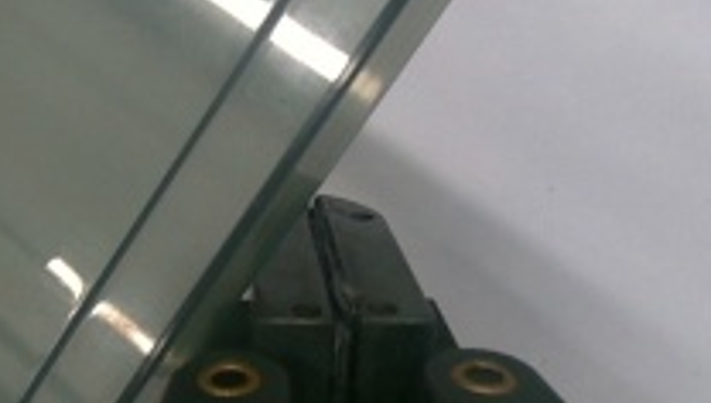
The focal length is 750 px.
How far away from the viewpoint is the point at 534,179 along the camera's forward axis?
143mm

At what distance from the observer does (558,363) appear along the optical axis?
0.130 metres

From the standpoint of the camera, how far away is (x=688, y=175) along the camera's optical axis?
145mm

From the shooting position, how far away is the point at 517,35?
15.4cm

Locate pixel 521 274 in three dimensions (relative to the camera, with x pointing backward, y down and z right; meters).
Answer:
(-0.136, 0.013, 0.028)

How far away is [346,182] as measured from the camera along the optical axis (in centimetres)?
14.0

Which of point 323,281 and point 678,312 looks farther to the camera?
point 678,312

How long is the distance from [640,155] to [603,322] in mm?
33

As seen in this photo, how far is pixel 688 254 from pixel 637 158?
19 millimetres

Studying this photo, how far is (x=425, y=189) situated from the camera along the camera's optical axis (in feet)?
0.461

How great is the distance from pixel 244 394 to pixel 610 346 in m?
0.083

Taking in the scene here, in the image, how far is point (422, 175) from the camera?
0.141 m

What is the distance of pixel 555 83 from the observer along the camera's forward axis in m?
0.150

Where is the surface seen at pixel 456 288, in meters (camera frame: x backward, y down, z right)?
(-0.134, 0.015, 0.017)

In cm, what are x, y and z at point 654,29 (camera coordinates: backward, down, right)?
(-15.6, -3.4, 5.8)

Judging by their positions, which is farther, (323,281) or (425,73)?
(425,73)

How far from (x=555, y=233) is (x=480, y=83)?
3.3 cm

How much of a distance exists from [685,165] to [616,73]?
0.071 ft

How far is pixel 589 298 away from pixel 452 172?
0.032 metres

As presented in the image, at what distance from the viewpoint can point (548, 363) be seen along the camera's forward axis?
130mm
